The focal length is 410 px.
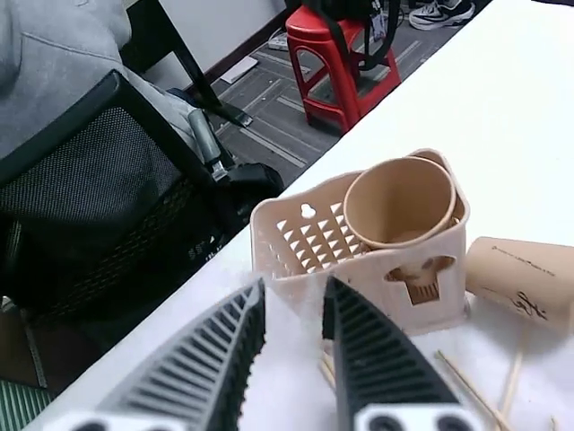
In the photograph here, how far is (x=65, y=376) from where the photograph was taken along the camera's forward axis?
820mm

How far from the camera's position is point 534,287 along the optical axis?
293 millimetres

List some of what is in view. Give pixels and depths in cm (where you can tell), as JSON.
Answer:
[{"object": "black chair", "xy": [99, 206], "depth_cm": 65.3}, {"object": "red stool", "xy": [342, 81], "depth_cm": 124.7}, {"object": "basket", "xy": [357, 244]}]

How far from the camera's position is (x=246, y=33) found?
193.9 cm

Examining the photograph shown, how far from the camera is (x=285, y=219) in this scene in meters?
0.332

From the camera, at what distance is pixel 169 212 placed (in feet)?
2.428

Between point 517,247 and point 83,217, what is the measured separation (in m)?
0.589

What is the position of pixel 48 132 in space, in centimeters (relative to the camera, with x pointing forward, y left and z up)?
(53.0, 29.7, 10.1)

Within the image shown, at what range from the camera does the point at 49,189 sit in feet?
1.940

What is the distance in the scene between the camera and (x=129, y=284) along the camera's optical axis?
2.575ft

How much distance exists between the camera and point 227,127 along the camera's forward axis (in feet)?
5.548

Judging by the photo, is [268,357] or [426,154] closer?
[426,154]

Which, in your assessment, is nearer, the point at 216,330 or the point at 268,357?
the point at 216,330

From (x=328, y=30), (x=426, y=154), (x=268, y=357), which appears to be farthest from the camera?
(x=328, y=30)

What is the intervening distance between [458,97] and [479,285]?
0.745ft

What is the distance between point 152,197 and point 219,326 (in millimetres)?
639

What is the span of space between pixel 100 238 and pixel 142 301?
0.189 metres

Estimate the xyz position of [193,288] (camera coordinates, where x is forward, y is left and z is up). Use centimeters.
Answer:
(47.7, 9.9, -9.1)
